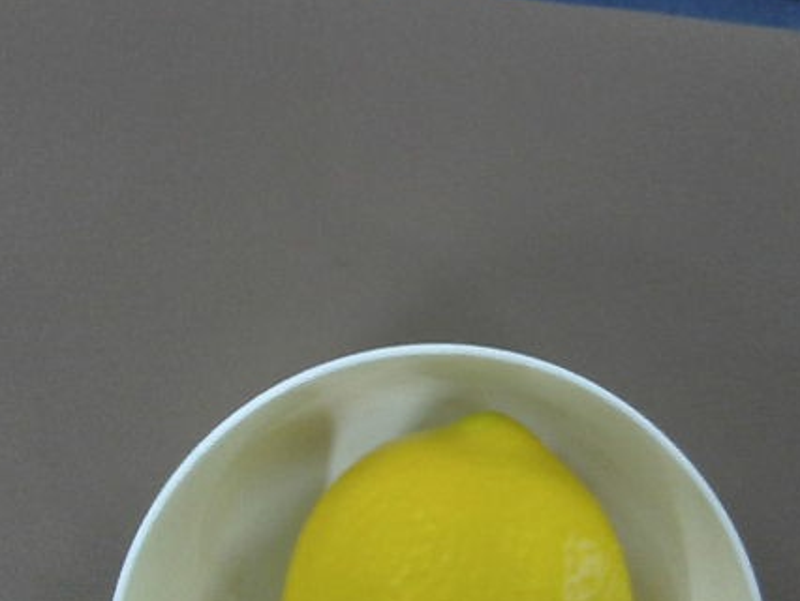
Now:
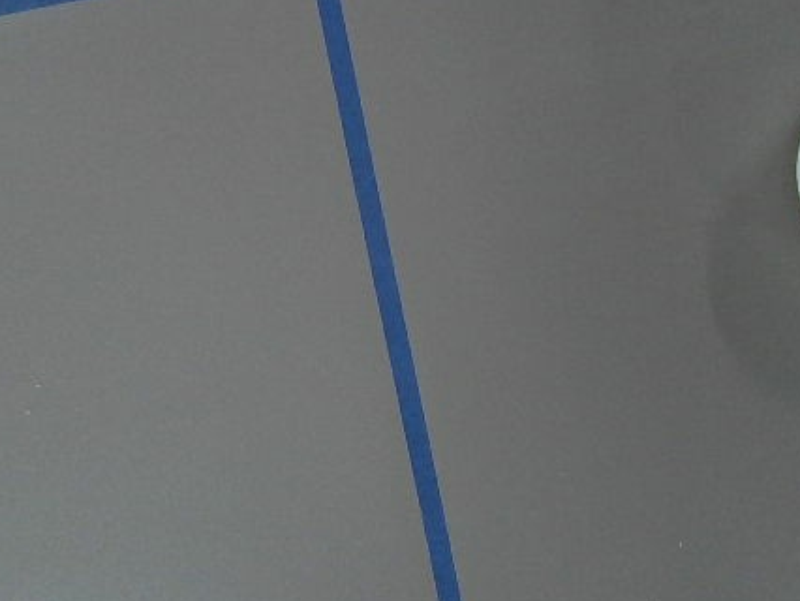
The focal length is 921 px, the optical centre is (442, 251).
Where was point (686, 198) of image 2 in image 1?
[44, 486]
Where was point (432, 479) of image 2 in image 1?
out of view
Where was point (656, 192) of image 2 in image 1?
out of view
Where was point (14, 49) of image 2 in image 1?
out of view
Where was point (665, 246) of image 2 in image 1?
out of view
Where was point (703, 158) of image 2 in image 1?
[95, 429]
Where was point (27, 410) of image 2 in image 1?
out of view
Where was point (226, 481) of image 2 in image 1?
out of view
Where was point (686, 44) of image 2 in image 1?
[130, 227]
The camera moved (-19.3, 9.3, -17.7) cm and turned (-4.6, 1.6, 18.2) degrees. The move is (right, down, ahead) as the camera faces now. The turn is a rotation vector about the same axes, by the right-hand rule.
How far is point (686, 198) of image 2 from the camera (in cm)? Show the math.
Match in image 1: (44, 486)
Lens distortion: small
Without the rotation = (44, 486) rotated by (4.6, -1.6, -18.2) degrees = (104, 526)
Shift in x = 104 − 686 = -582 px
Pixels from centre = 104 − 442 = -338 px
Depth = (focal length × move right − pixels from centre × move ahead) ÷ shift = (921 × (-19.3) − (-338) × (-17.7)) ÷ (-582) = (-17775.3 − 5982.6) ÷ (-582) = -23757.9 ÷ (-582) = 40.8 cm
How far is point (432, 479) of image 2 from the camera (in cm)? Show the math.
Match in image 1: out of view, so can't triangulate
Depth by eye ≈ 40.8 cm
